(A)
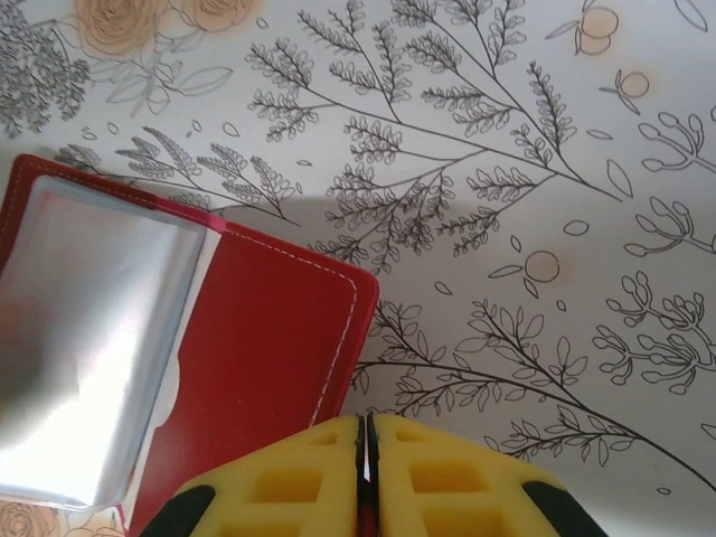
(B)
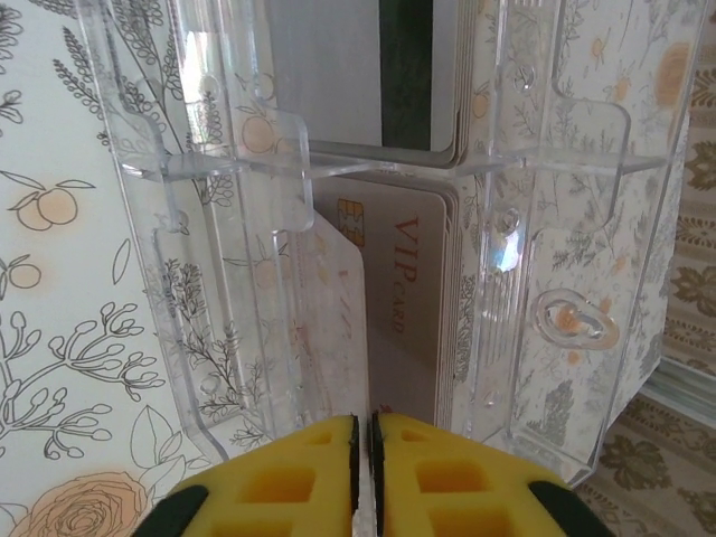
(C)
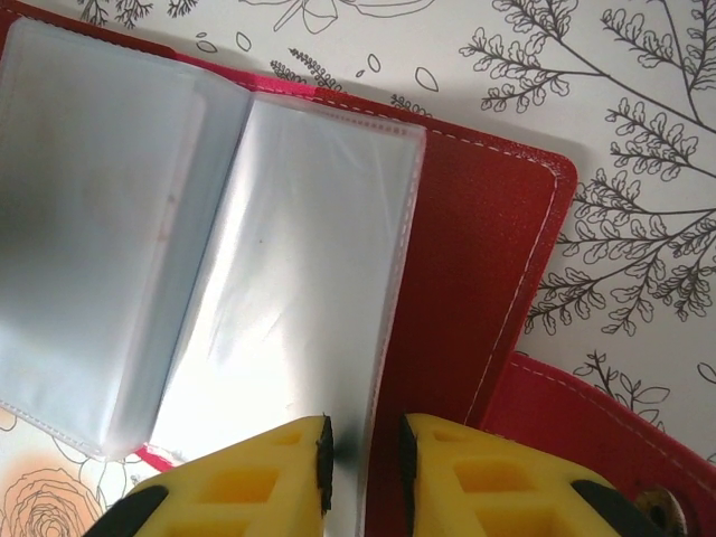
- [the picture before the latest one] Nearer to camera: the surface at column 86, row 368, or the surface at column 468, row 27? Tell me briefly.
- The closer one is the surface at column 468, row 27.
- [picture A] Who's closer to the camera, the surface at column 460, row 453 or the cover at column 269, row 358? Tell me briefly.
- The closer one is the surface at column 460, row 453.
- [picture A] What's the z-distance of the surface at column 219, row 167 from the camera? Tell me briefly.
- Around 14.6 cm.
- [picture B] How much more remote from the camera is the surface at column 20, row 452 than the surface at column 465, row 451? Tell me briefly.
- That's about 5.5 cm.
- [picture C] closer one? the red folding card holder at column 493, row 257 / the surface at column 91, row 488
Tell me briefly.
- The red folding card holder at column 493, row 257, it seems.
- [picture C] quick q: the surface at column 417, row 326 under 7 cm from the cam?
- no
